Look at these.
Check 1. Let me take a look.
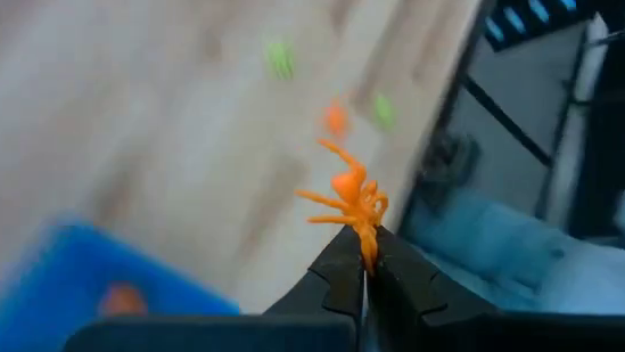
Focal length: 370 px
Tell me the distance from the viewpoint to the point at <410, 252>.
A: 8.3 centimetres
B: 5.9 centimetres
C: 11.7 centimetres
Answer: A
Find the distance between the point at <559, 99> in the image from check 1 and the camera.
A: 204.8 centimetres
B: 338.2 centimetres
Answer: A
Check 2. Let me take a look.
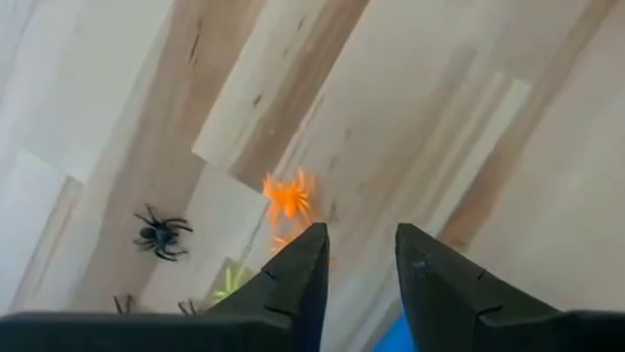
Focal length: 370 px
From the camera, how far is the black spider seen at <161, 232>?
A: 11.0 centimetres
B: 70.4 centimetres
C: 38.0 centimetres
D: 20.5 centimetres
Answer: D
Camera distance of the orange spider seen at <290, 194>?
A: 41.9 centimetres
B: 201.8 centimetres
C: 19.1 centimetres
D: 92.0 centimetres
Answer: C
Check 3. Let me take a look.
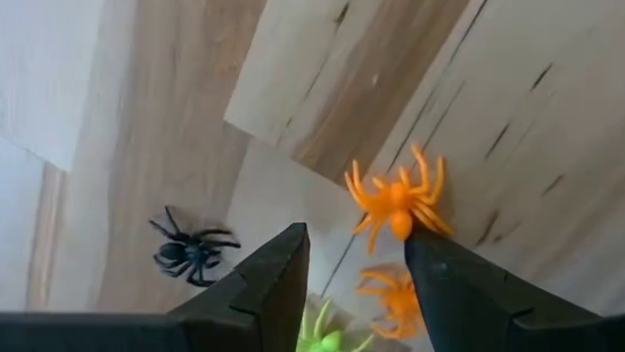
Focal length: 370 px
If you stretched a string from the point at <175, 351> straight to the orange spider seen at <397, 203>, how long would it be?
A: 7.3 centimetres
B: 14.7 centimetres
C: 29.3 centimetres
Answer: A
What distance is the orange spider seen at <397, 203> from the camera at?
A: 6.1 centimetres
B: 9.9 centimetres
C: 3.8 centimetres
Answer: B
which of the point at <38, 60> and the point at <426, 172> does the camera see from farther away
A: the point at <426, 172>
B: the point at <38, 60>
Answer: B
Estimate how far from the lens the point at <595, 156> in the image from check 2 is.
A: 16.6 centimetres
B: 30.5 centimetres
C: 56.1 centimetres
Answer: A
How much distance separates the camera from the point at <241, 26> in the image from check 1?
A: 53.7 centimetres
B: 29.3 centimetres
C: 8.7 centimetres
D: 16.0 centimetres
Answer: B
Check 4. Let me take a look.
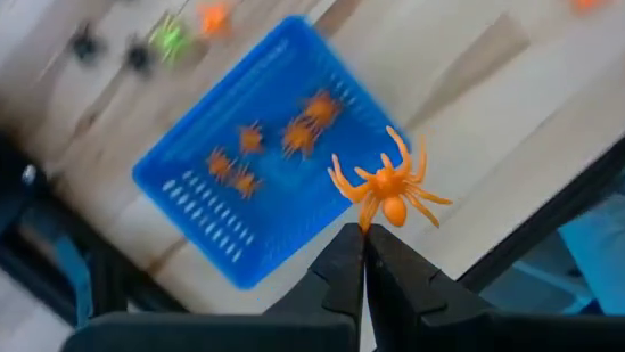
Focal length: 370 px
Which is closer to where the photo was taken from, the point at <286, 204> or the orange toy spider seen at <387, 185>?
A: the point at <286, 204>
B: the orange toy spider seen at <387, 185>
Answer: B
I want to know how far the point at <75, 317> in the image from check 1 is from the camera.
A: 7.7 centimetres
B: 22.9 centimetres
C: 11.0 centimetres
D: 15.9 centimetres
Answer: B
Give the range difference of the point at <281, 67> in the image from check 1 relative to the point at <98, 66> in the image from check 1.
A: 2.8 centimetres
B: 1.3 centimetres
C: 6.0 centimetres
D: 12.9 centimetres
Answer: C
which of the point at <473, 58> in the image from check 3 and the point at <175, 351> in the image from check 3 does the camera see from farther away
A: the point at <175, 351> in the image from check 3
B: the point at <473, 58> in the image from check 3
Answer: B
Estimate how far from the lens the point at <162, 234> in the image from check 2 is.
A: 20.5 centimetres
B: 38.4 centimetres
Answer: A
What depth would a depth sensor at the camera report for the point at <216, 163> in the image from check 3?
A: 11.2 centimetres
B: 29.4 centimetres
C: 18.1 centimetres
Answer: A
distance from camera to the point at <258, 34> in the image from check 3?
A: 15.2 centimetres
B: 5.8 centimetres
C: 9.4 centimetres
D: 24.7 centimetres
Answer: C
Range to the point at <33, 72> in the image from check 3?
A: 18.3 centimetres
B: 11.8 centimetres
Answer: B
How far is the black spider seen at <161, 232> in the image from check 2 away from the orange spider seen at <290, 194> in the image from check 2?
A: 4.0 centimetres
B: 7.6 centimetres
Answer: B
